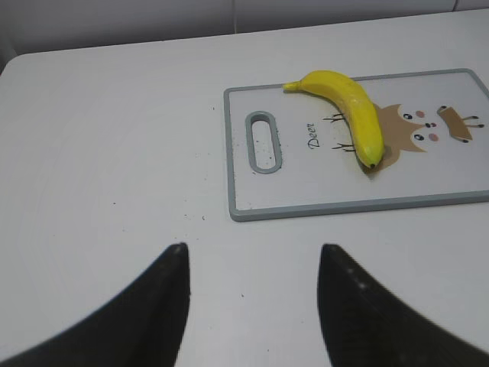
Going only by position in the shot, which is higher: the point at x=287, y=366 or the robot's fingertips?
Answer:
The robot's fingertips are higher in the shot.
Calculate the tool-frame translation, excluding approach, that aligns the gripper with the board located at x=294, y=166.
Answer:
You'd move 2.1 in right and 3.0 in down.
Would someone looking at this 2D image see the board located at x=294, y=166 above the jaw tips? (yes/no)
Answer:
Yes.
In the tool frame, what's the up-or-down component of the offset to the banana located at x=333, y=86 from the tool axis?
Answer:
Approximately 0.3 in up.
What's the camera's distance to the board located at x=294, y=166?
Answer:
Somewhere near 17.4 in.
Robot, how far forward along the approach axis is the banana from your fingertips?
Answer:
15.7 in from the fingertips.
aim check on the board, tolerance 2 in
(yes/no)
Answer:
No.
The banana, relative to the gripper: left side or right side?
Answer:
Right, no doubt.
